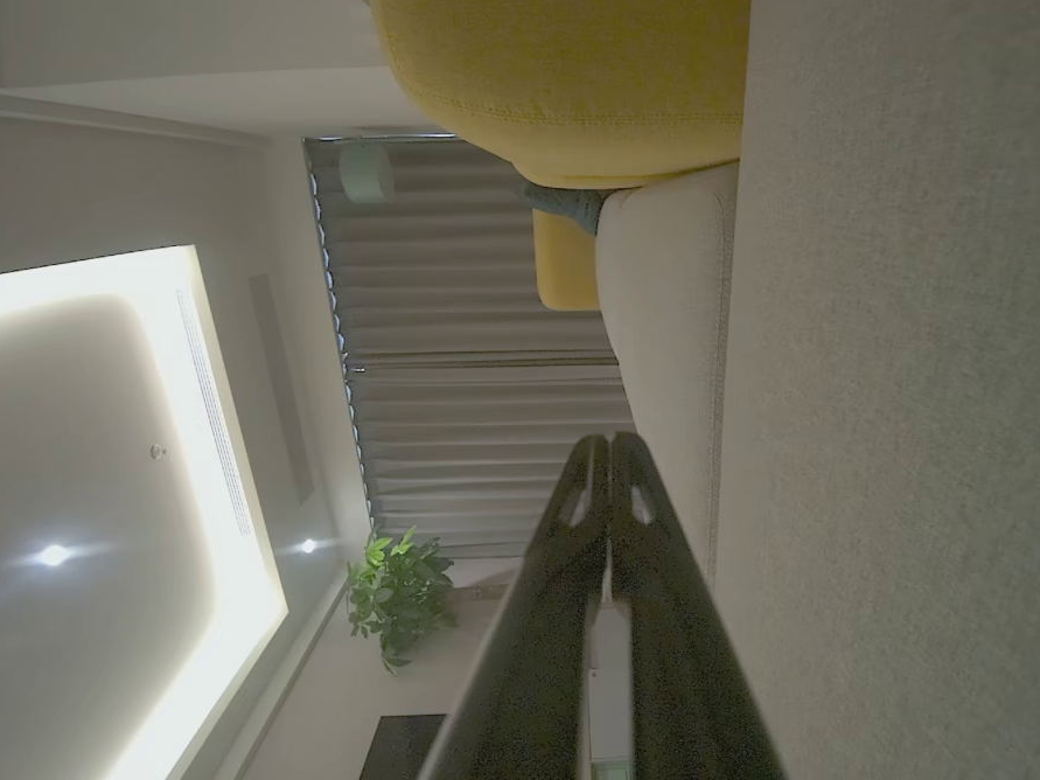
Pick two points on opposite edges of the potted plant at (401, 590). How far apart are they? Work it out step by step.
Real size ≈ 73.6 cm
Edges: (351, 630), (443, 557)
Size in the image = √((443 − 351)² + (630 − 557)²) = 117 px
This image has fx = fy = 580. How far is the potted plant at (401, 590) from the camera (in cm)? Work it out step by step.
Distance from the camera = focal length × real size ÷ size in the image = 580 × 73.6 ÷ 117 = 364.9 cm
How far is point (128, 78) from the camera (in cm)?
161.7
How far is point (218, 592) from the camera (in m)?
3.257
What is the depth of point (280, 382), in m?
3.720
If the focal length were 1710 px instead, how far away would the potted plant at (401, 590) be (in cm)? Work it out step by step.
Distance from the camera = focal length × real size ÷ size in the image = 1710 × 73.6 ÷ 117 = 1075.7 cm
